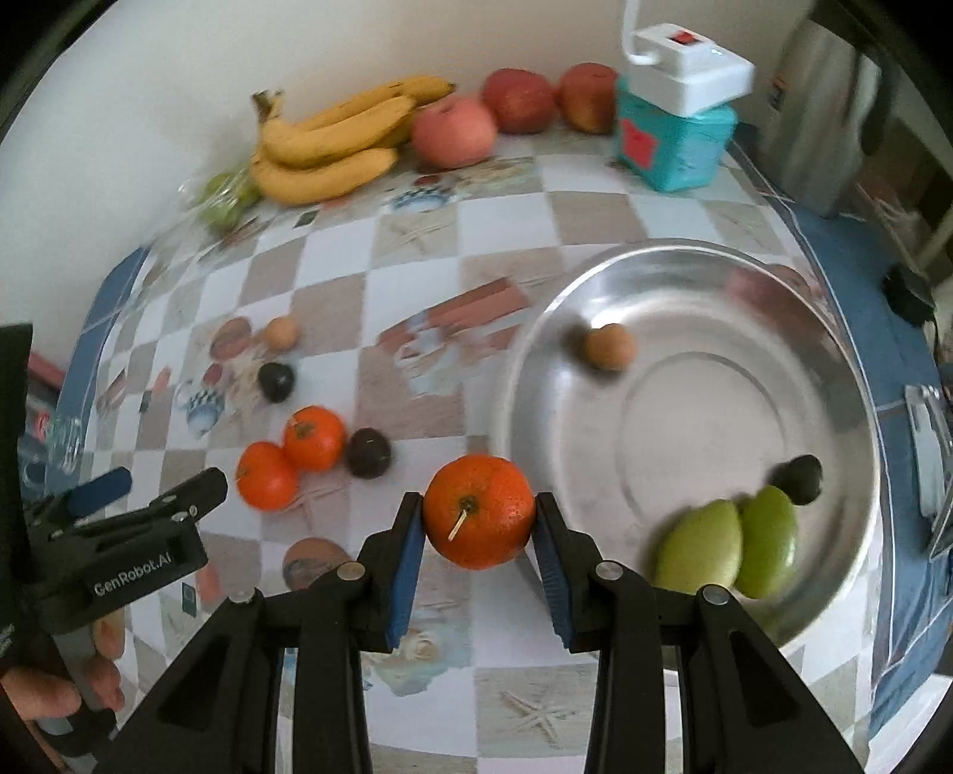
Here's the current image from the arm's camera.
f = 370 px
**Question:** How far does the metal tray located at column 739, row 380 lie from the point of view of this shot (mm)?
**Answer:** 177 millimetres.

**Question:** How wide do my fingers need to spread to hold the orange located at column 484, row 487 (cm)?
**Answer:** 3.4 centimetres.

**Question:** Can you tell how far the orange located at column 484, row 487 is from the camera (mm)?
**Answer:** 105 millimetres.

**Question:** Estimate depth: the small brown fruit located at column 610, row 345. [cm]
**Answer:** 17.7 centimetres.

